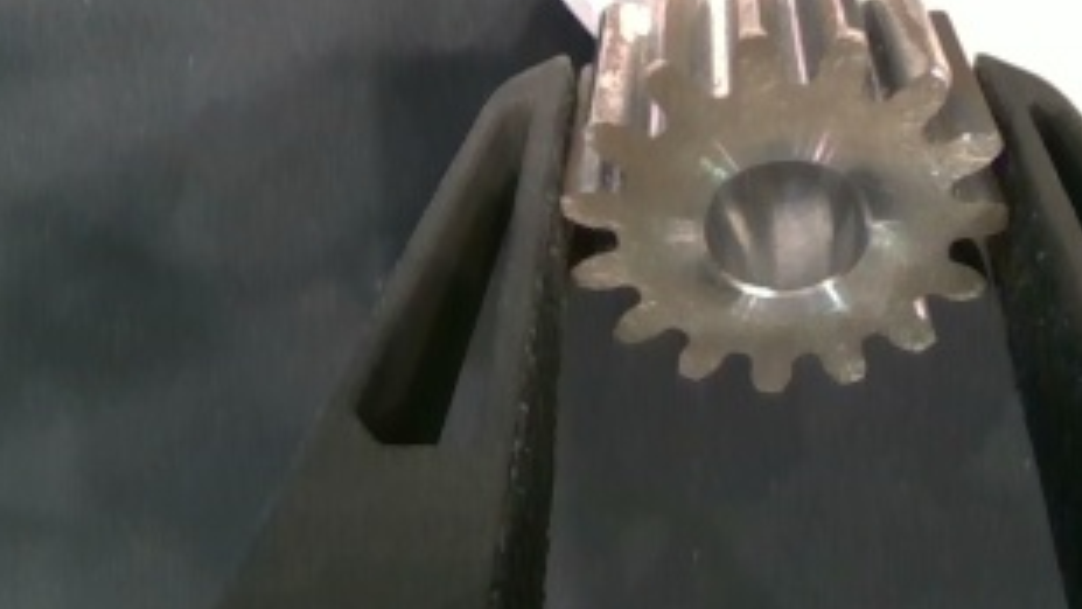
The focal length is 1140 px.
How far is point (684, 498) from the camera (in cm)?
19.1
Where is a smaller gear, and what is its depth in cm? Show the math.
Position in the image: (779, 204)
Edge pixels: (572, 159), (992, 159)
Size in the image = 992 - 572 = 420 px
Real size: about 3.8 cm
Distance from the camera = focal length * real size / size in the image = 1140 * 3.8 / 420 = 10.3 cm
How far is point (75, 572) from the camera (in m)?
0.206
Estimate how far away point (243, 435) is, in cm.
19.3
